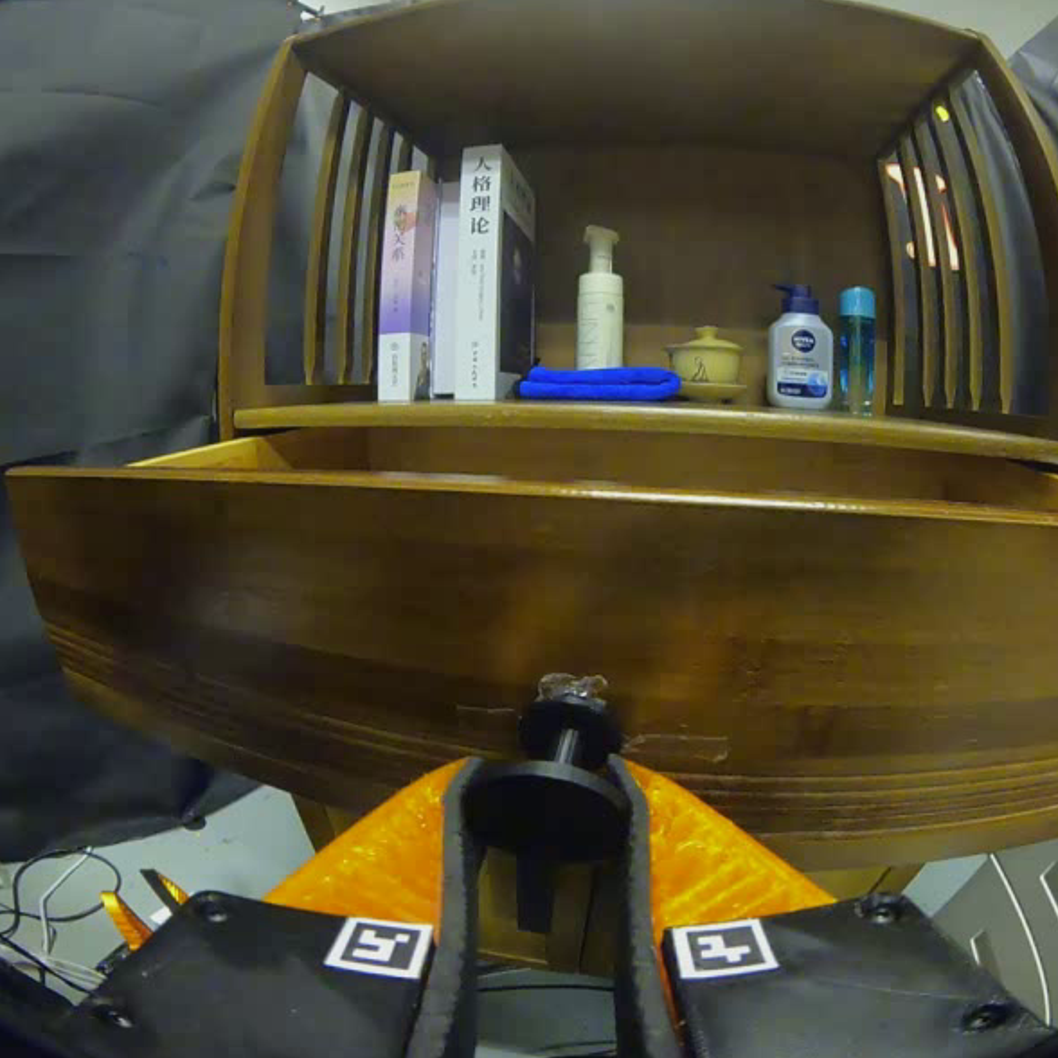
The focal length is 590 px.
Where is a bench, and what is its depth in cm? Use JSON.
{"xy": [943, 430], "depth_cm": 27.1}
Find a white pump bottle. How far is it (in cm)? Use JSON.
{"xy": [600, 299], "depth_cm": 50.4}
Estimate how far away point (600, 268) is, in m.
0.509
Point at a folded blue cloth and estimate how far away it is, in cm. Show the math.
Location: (600, 378)
Edges: (519, 383), (681, 385)
Size in the image = √((681 − 519)² + (385 − 383)²) = 162 px
True size ≈ 13.5 cm
Depth = focal length × true size ÷ size in the image = 590 × 13.5 ÷ 162 = 49.2 cm
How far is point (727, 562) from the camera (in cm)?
13.1
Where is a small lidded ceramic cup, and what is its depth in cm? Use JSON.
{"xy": [706, 360], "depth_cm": 51.1}
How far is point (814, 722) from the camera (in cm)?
14.0
